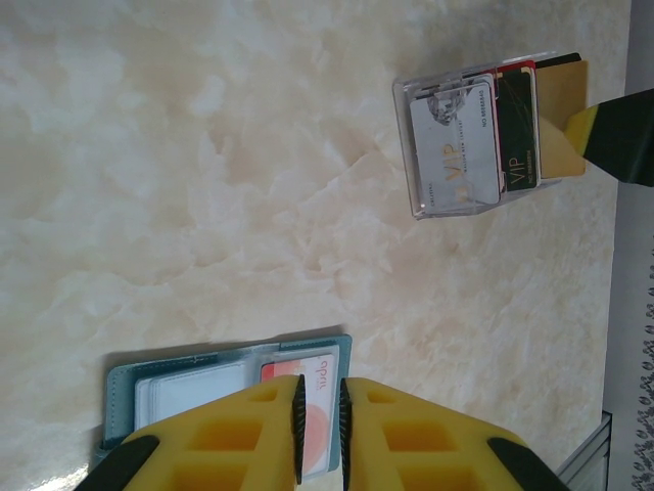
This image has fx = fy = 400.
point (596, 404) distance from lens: 62.6 cm
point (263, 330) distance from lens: 25.6 cm
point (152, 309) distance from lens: 21.4 cm
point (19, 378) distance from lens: 18.3 cm
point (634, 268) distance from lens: 59.8 cm
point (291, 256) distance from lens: 26.2 cm
